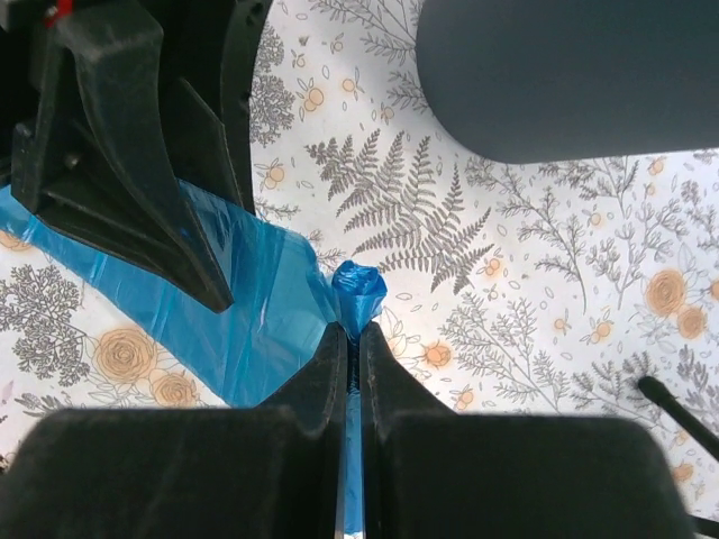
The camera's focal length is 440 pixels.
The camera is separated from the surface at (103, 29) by 9.5 cm.
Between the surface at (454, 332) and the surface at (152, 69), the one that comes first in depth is the surface at (152, 69).
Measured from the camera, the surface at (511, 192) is 33.9 cm away.
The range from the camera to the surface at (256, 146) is 30.2 cm.
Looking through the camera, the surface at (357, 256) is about 32.5 cm away.
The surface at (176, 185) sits 14.3 cm from the camera.
